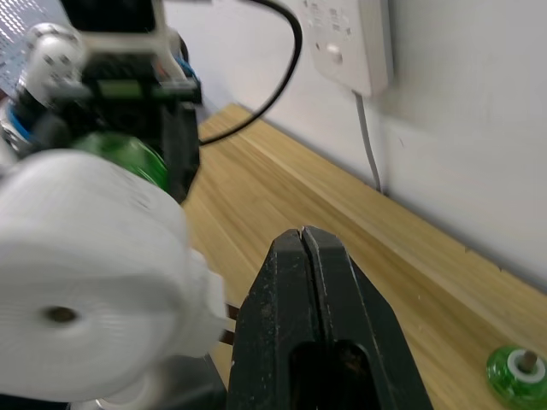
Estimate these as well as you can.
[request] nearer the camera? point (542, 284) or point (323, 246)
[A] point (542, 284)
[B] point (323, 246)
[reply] B
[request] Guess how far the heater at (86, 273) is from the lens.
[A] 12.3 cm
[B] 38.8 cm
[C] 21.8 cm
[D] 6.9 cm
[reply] D
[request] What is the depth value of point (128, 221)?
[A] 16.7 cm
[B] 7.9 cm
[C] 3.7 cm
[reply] B
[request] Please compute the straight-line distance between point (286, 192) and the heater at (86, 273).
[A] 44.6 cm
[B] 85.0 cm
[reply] A
